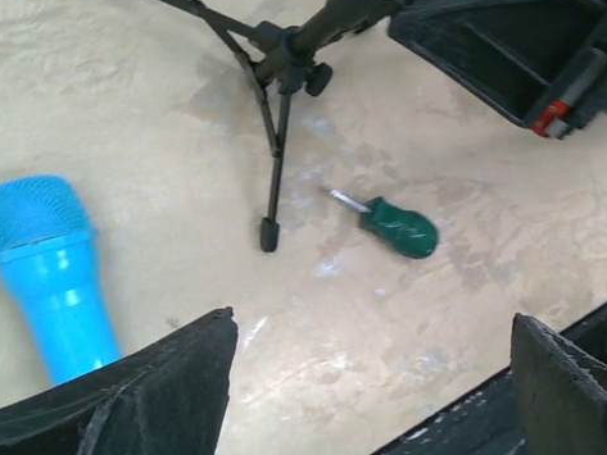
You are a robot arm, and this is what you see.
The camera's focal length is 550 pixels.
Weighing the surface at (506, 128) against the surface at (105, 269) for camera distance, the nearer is the surface at (105, 269).
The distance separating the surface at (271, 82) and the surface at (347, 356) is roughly 0.20 m.
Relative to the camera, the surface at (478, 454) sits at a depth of 0.43 m.
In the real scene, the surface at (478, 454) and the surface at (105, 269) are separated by 0.32 m, point to point.
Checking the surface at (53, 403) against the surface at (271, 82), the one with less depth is the surface at (53, 403).
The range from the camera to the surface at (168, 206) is 0.35 m.
